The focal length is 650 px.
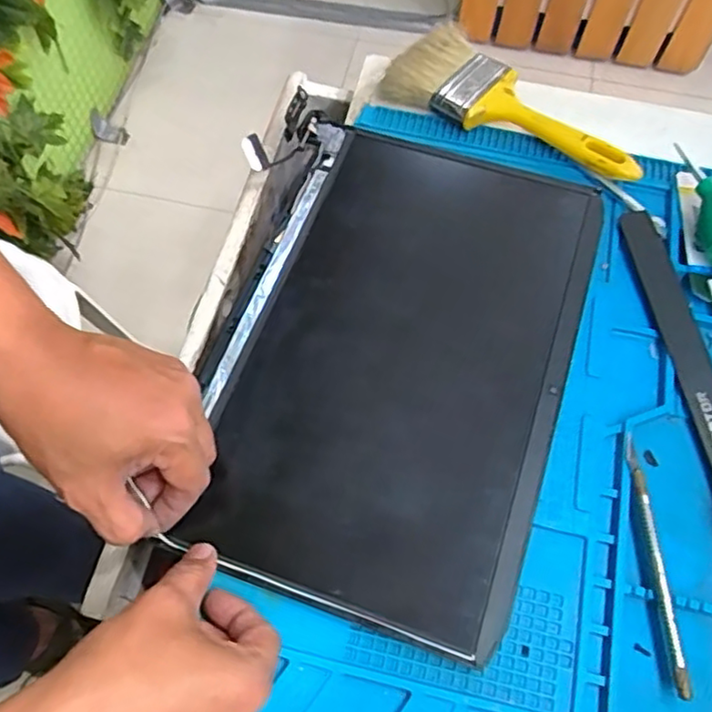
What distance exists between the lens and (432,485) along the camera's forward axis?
1.352ft

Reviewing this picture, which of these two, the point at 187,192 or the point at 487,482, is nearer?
the point at 487,482

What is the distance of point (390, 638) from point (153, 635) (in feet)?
0.48

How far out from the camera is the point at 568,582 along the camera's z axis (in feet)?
1.29

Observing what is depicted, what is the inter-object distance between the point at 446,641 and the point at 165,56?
175.9cm

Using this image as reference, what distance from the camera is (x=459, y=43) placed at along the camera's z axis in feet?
1.85

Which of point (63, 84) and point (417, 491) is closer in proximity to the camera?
point (417, 491)

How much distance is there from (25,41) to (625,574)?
4.393 ft

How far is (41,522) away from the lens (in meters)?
0.74

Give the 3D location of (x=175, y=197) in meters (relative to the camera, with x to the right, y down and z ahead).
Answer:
(-0.414, -0.364, 1.479)

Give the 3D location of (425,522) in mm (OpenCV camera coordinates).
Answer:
(43, 103, 401)

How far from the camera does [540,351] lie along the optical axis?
1.457ft

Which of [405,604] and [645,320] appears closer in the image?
[405,604]

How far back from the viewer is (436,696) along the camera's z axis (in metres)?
0.37

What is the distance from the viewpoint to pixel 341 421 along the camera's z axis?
43.2 cm

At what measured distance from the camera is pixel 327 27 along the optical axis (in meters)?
1.73

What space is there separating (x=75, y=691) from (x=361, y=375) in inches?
9.79

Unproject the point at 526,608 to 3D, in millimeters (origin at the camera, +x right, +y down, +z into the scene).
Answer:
(103, 153, 390)

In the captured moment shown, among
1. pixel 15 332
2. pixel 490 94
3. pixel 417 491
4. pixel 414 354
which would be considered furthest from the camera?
pixel 490 94

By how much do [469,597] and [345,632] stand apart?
2.99 inches

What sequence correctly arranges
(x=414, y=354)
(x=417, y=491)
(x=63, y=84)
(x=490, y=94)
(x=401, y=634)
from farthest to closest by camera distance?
(x=63, y=84) → (x=490, y=94) → (x=414, y=354) → (x=417, y=491) → (x=401, y=634)

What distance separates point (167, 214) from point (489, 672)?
1307 millimetres

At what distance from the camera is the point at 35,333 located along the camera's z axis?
33.1 centimetres
